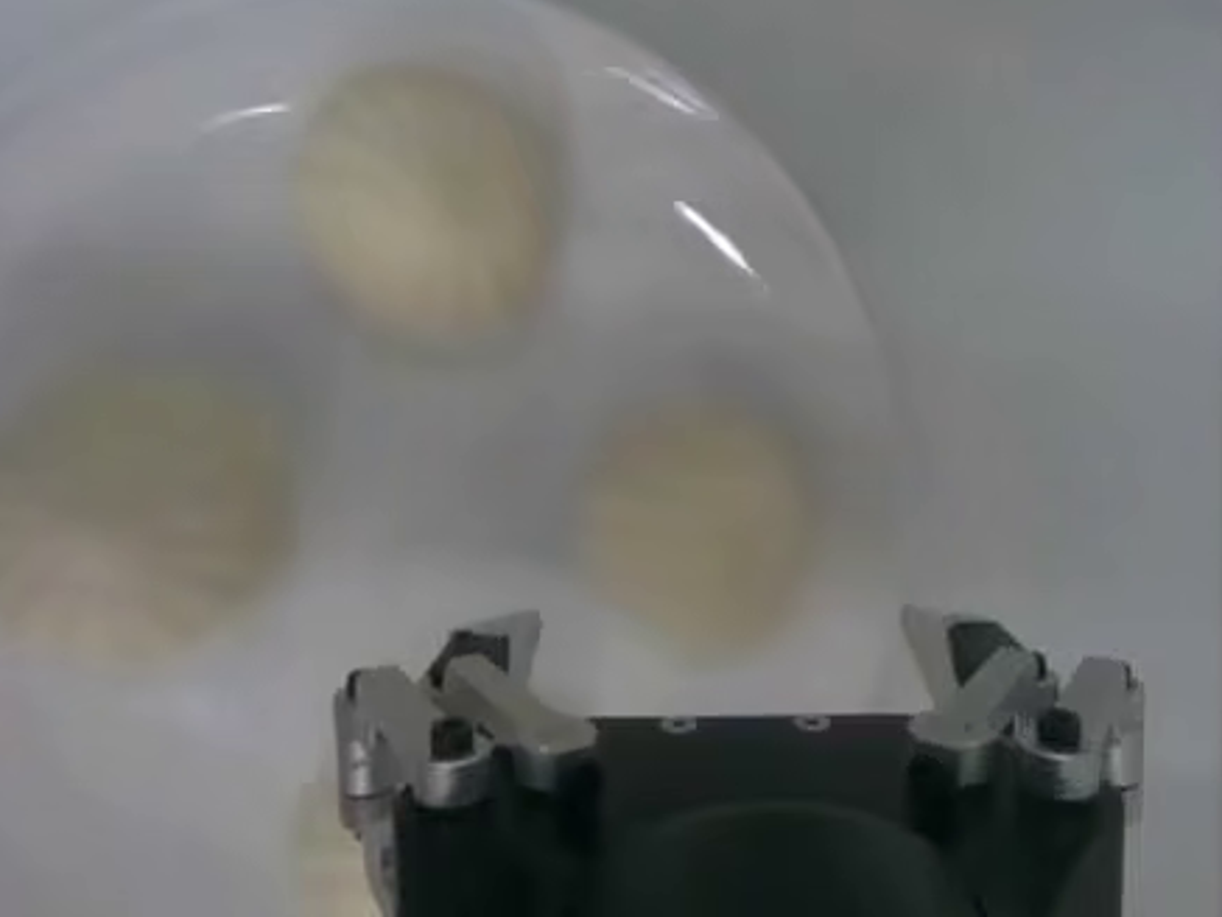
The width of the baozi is 0.082 m.
